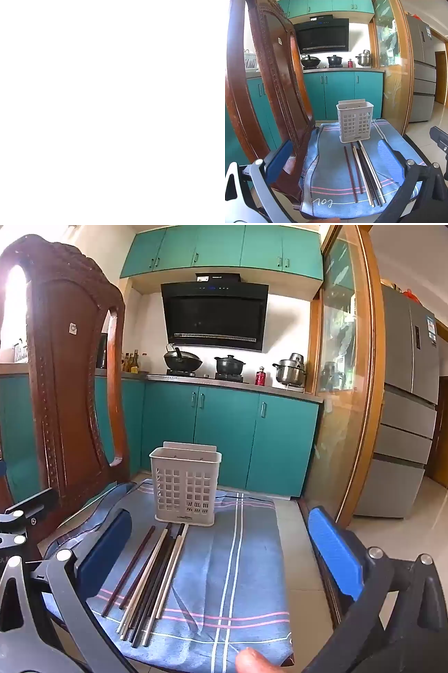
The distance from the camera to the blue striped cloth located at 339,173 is 0.269 metres.
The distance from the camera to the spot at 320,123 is 1.466 metres.
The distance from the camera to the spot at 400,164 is 0.063 metres.
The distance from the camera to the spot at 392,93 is 1.123 metres.
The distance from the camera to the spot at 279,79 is 0.221 metres.
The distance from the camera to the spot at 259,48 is 0.147 metres.
